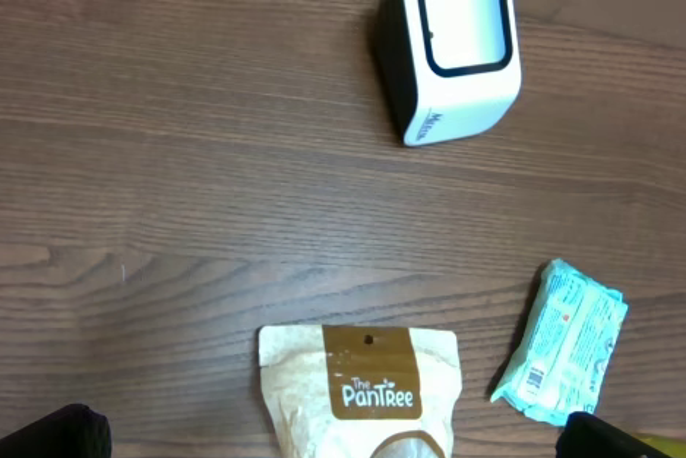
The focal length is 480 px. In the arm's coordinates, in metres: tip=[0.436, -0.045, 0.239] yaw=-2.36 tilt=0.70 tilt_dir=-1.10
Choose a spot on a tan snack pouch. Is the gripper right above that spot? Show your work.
Tan snack pouch: at (362, 382)
Going straight down, the gripper lands at: (239, 383)
Gap right in the image ≈ 0.078 m
Gap up in the image ≈ 0.002 m
Image right, in the arm's axes = (cos(yaw), sin(yaw)) = (cos(-2.36), sin(-2.36)) = (-0.710, -0.704)
Image up, in the arm's axes = (-sin(yaw), cos(yaw)) = (0.704, -0.710)
Move = gap right × image right + gap up × image up = 0.078 × (-0.710, -0.704) + 0.002 × (0.704, -0.710) = (-0.054, -0.056) m
Goal = tip + move = (0.436, -0.045) + (-0.054, -0.056) = (0.382, -0.101) m
Distance to move = √((-0.054)² + (-0.056)²) = 0.078 m
Lined up (within 0.02 m)? 0.078 ≥ 0.02, so no
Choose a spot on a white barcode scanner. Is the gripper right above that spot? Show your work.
White barcode scanner: at (446, 50)
Going straight down, the gripper lands at: (239, 383)
Gap right in the image ≈ 0.126 m
Gap up in the image ≈ 0.227 m
Image right, in the arm's axes = (cos(yaw), sin(yaw)) = (cos(-2.36), sin(-2.36)) = (-0.710, -0.704)
Image up, in the arm's axes = (-sin(yaw), cos(yaw)) = (0.704, -0.710)
Move = gap right × image right + gap up × image up = 0.126 × (-0.710, -0.704) + 0.227 × (0.704, -0.710) = (0.070, -0.250) m
Goal = tip + move = (0.436, -0.045) + (0.070, -0.250) = (0.506, -0.295) m
Distance to move = √(0.070² + (-0.250)²) = 0.260 m
Lined up (within 0.02 m)? 0.260 ≥ 0.02, so no
